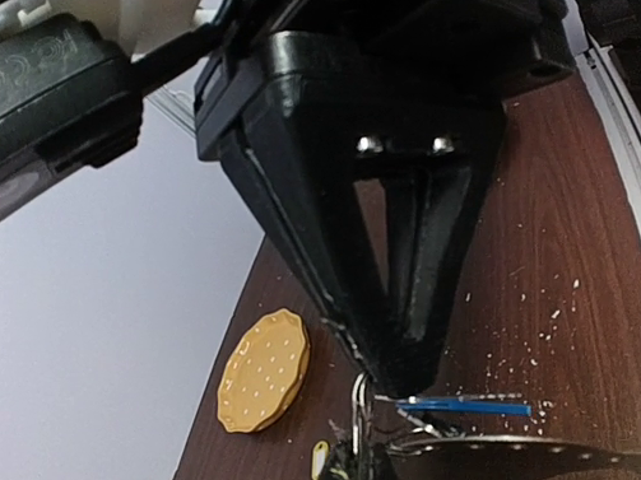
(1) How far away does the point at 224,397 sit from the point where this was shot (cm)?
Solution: 61.5 centimeters.
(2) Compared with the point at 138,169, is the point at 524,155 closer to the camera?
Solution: Yes.
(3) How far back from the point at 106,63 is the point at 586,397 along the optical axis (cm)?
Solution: 19.8 centimeters.
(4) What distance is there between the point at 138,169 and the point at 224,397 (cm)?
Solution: 46.3 centimeters.
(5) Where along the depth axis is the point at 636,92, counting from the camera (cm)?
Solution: 36.7 centimeters.
